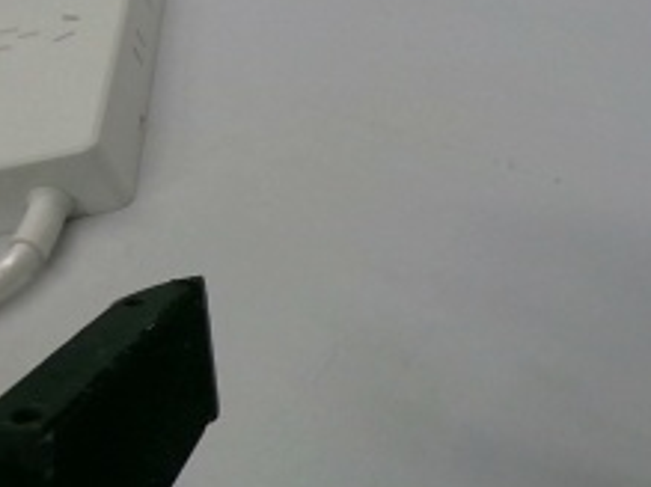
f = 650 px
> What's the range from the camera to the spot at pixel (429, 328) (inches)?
Depth: 6.3 inches.
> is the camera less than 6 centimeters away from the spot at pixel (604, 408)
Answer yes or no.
no
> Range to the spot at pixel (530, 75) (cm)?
22.0 centimeters or so.
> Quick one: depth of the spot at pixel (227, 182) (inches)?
Depth: 8.5 inches.
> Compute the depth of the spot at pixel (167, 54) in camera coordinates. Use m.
The spot at pixel (167, 54) sits about 0.280 meters away.
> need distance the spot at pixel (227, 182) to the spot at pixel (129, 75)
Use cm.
I'd say 6.1 centimeters.
